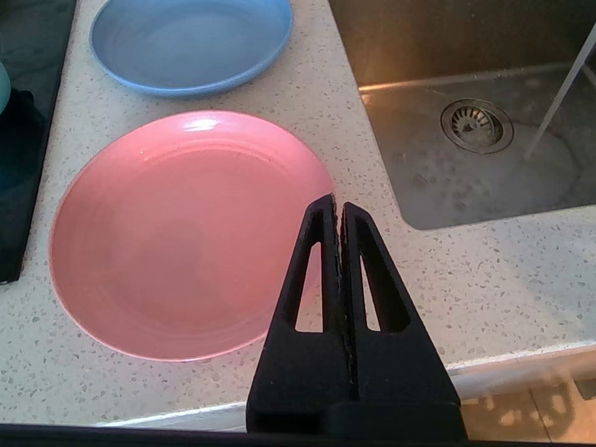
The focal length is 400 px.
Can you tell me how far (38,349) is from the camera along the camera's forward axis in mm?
268

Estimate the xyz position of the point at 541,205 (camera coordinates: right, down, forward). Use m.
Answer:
(0.359, -0.027, 0.594)

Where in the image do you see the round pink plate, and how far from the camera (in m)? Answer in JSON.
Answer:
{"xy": [175, 235], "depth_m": 0.306}

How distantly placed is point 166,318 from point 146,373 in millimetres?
36

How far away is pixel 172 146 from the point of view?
1.116ft

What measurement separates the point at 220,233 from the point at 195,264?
31mm

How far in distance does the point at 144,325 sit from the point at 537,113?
0.70 meters

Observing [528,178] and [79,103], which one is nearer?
[79,103]

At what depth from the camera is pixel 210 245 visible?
301 millimetres

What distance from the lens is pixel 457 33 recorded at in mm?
636

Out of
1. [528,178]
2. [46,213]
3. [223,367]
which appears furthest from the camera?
[528,178]

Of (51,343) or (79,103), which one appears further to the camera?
(79,103)

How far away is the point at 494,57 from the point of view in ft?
2.24

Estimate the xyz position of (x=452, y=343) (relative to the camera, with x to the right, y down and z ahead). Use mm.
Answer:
(103, 80, 268)

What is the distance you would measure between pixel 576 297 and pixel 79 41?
521mm

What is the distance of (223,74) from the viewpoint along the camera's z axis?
1.316ft

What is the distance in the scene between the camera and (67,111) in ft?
1.25

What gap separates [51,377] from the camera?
0.26m
